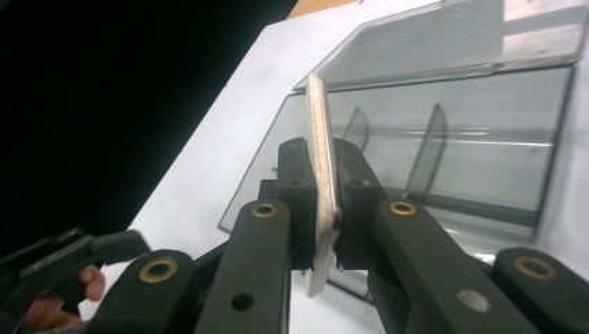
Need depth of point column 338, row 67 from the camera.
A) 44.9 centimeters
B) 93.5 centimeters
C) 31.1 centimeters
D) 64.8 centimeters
C)
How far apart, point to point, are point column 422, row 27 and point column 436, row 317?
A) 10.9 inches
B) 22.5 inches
A)
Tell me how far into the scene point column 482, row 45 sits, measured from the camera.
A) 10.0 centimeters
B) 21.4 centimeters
B)
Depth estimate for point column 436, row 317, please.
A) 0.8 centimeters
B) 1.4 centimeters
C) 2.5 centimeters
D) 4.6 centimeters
D)
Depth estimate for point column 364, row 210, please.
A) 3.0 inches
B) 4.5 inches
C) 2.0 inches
A)
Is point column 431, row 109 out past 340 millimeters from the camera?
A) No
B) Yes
A)
